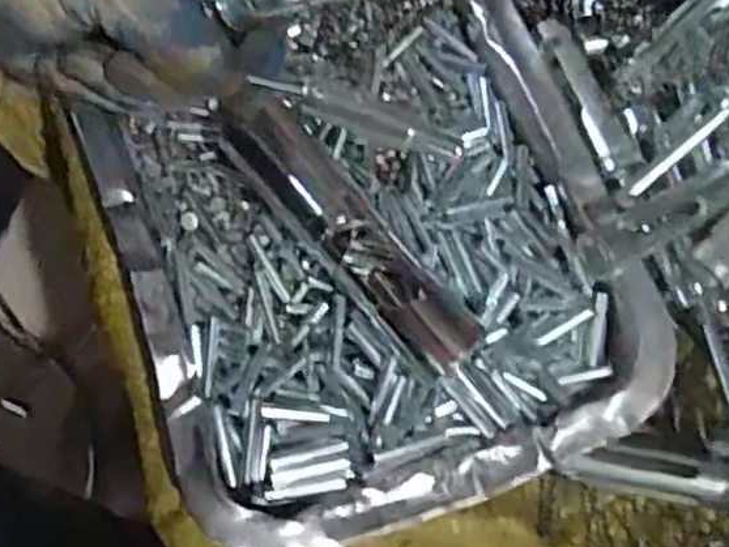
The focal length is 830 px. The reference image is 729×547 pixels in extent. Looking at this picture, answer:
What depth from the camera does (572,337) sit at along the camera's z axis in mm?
319

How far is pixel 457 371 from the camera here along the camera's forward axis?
0.30 metres

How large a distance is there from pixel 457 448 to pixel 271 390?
69 millimetres

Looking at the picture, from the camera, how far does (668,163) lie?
1.033 feet

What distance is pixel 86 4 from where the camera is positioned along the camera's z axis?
245 mm

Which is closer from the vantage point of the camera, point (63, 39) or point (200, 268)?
point (63, 39)

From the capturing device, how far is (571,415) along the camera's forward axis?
0.992 ft

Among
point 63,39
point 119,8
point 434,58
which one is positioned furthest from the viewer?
point 434,58

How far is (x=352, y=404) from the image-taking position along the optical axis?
0.31 meters

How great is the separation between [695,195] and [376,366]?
13.3 cm

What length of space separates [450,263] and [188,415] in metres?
0.11

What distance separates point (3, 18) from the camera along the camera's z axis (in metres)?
0.27

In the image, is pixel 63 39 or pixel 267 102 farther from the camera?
pixel 267 102

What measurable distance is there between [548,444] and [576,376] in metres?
0.03

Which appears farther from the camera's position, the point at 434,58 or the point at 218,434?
the point at 434,58

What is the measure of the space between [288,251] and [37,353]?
24.66 inches

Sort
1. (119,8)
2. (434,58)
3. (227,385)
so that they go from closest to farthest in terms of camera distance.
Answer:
(119,8) → (227,385) → (434,58)

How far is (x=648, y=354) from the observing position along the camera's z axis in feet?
1.01

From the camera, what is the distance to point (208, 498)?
28.0 cm

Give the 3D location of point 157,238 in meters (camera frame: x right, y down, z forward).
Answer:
(-0.077, -0.014, 0.311)

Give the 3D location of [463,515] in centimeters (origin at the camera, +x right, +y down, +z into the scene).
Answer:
(3.4, 8.2, 29.9)

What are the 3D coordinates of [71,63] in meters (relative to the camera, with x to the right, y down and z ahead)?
(-0.098, -0.070, 0.270)

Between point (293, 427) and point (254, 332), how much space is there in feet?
0.12
